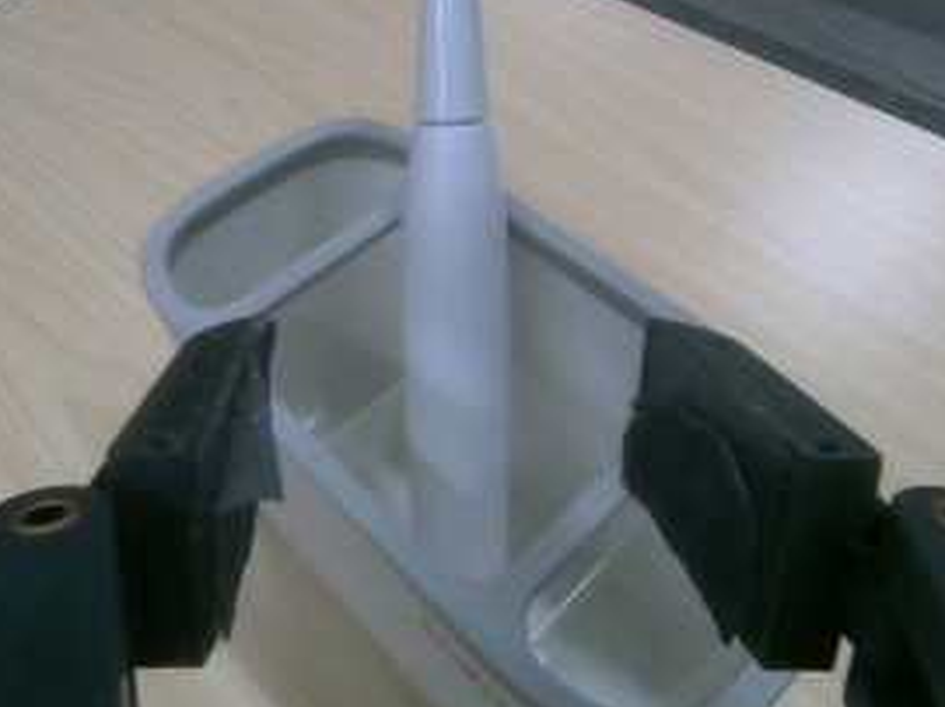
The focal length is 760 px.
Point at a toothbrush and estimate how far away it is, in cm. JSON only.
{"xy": [456, 306], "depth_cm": 16.3}
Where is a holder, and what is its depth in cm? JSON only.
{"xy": [222, 218], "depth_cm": 18.1}
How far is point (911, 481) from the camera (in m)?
0.249
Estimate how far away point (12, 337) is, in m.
0.297
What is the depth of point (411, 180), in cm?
16.1
